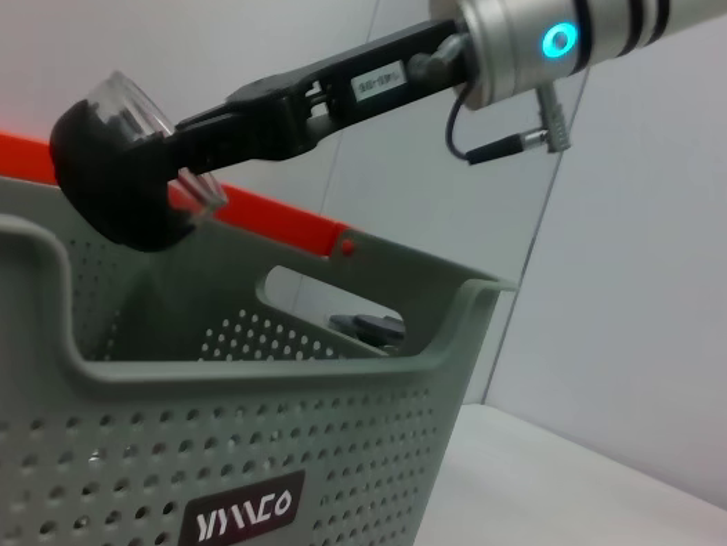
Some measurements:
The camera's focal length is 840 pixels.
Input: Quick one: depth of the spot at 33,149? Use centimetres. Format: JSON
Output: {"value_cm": 46.9}
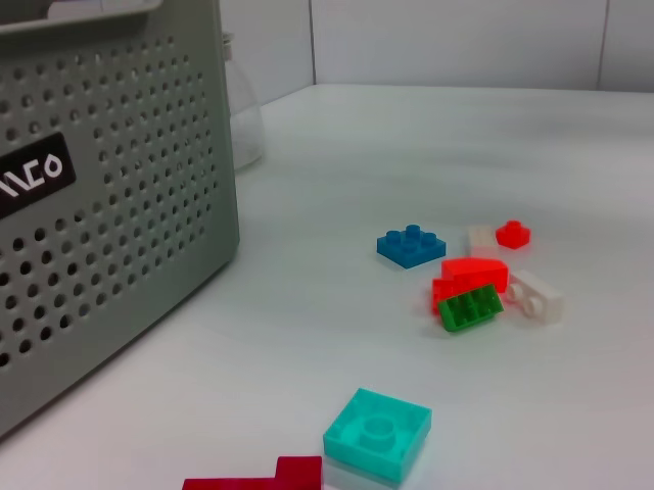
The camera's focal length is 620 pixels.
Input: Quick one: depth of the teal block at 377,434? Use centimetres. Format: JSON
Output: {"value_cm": 23.6}
